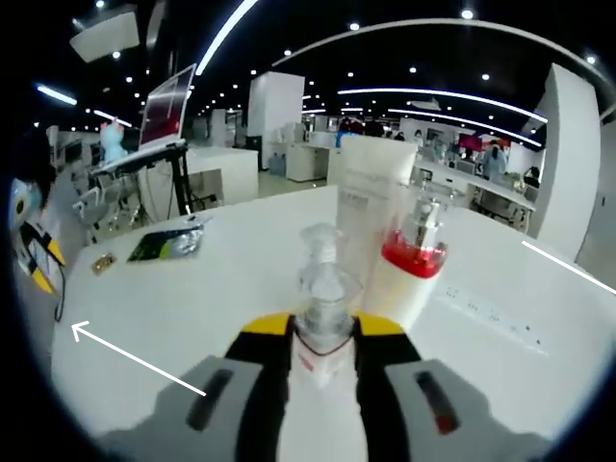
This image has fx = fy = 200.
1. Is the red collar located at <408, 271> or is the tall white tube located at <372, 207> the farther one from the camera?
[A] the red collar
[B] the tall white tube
B
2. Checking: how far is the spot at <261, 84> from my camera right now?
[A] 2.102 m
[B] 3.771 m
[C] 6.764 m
B
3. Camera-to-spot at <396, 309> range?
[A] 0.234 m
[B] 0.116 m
B
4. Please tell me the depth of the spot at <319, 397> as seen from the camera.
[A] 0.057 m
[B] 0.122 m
B
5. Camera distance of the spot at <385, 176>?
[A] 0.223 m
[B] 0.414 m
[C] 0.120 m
C
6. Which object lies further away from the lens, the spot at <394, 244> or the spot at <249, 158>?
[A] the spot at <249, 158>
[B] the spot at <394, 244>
A
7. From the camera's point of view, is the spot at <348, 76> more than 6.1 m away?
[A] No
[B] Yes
A
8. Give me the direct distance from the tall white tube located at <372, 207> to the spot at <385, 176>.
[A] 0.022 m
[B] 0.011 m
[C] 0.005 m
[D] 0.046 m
A
